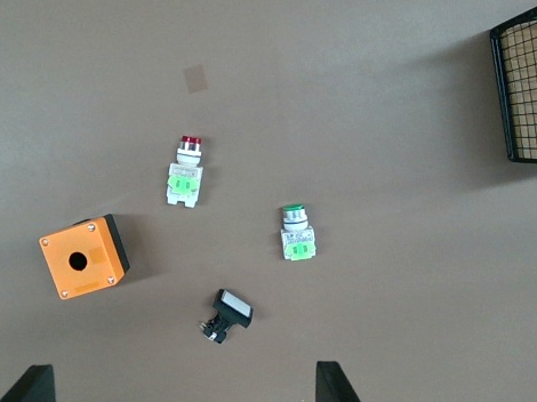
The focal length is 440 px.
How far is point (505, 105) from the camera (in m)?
0.511
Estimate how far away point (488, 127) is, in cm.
51.8
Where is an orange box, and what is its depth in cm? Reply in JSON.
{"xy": [87, 258], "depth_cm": 49.7}
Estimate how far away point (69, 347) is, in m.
0.582
